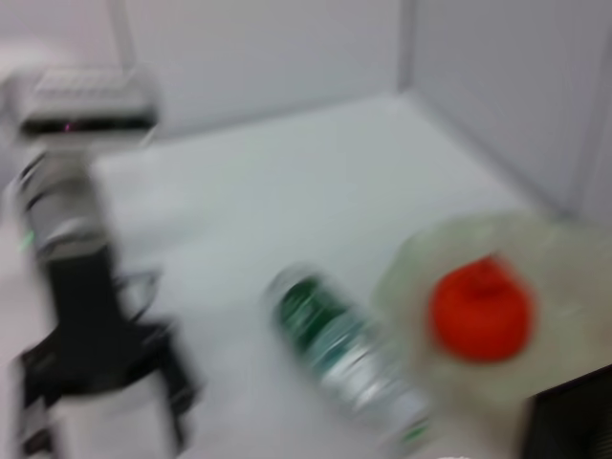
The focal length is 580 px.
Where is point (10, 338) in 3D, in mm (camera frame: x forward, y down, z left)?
(569, 105, 294)

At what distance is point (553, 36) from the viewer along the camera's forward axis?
0.58 m

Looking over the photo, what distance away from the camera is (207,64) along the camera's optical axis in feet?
2.77

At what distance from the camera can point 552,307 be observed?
0.53m

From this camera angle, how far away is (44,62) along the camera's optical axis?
782 mm

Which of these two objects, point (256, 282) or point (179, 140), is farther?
point (179, 140)

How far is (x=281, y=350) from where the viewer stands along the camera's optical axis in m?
0.53

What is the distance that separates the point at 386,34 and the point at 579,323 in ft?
1.83

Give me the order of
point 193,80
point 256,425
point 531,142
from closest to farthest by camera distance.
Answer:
point 256,425, point 531,142, point 193,80

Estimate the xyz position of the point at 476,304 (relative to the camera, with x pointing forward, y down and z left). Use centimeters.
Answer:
(47.0, 6.0, -13.3)

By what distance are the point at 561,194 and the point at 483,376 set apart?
0.25 metres

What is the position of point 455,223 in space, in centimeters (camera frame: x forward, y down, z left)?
(55.1, -0.7, -13.6)

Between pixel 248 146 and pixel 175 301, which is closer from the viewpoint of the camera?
pixel 175 301

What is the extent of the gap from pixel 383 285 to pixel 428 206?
0.20 metres

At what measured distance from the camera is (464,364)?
1.594ft

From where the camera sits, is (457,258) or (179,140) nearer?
(457,258)

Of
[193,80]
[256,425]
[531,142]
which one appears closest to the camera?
[256,425]

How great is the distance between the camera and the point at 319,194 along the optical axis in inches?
28.93

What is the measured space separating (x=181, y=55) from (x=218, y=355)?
1.575ft

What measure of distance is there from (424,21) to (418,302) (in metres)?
0.46

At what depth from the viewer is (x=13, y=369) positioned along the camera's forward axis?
0.54 meters

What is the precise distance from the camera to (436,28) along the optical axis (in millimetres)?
783

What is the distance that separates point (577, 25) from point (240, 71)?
0.48 metres
